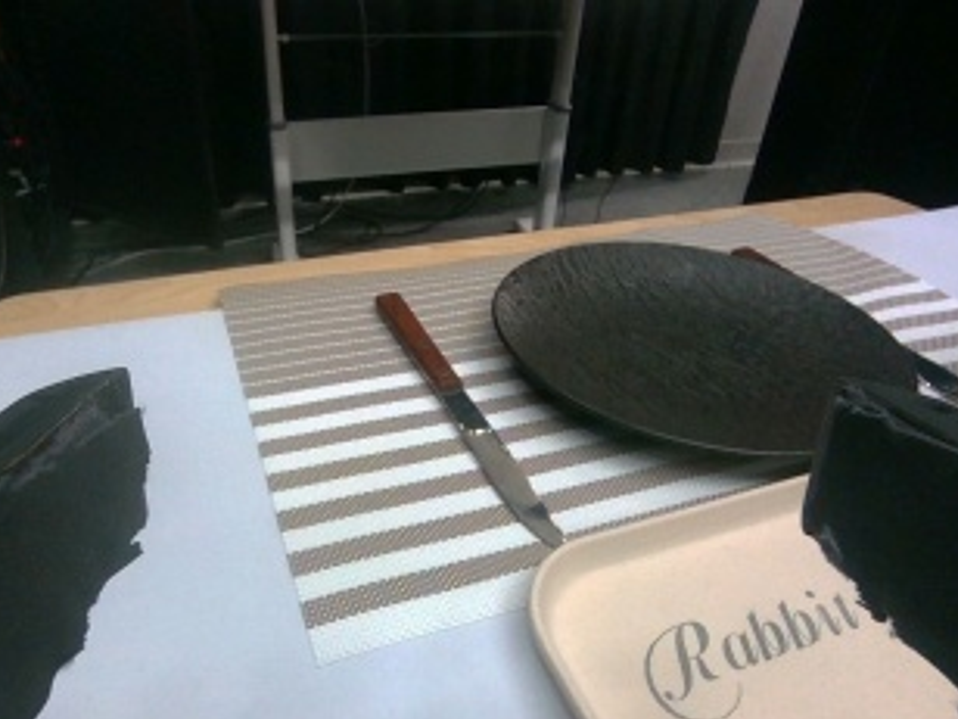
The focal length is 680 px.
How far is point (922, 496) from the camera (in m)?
0.07
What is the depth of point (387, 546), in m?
0.25
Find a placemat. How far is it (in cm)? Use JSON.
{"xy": [374, 480], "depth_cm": 28.1}
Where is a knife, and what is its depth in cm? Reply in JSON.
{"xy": [468, 412], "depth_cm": 31.4}
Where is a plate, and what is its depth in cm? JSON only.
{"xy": [685, 334], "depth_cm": 36.9}
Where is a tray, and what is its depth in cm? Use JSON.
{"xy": [620, 620], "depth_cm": 22.5}
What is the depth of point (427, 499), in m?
0.27
